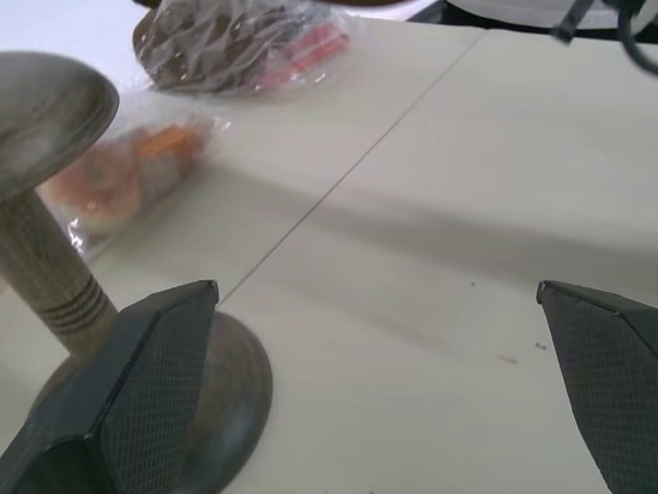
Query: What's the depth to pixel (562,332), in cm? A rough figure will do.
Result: 9 cm
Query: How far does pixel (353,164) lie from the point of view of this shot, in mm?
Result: 478 mm
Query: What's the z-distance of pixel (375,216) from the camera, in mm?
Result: 415 mm
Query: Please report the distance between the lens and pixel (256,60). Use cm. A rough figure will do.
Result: 58 cm
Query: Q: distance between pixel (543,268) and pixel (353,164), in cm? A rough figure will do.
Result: 21 cm
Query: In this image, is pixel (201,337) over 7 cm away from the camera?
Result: yes
